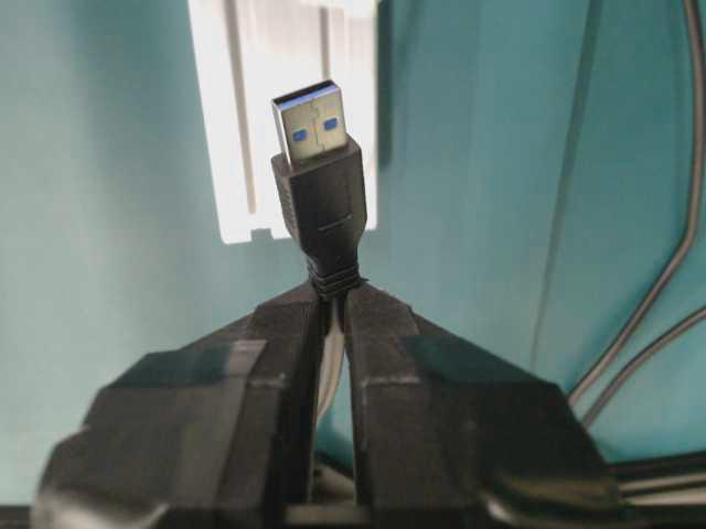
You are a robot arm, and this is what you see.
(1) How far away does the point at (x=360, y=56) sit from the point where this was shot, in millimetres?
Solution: 244
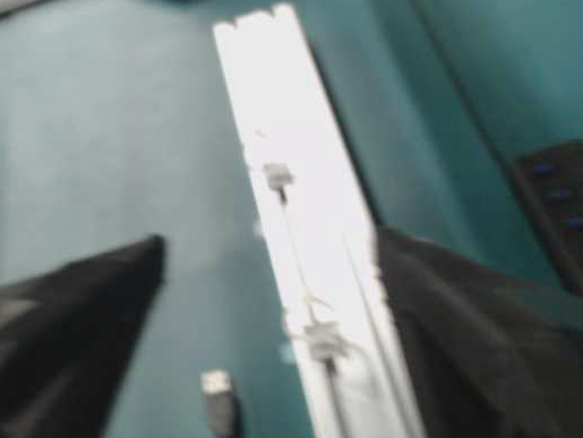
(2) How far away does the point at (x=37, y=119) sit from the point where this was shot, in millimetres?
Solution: 595
